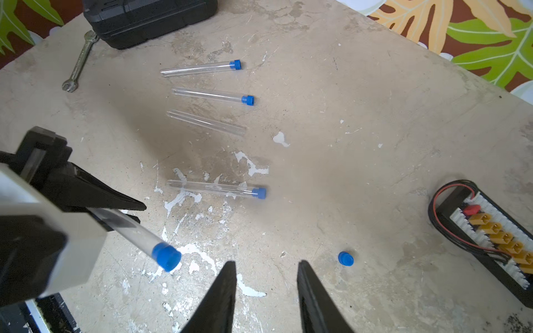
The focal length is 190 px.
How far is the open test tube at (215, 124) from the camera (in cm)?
36.4
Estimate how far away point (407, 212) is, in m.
0.275
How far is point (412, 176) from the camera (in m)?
0.290
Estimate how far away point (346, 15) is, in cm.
40.0
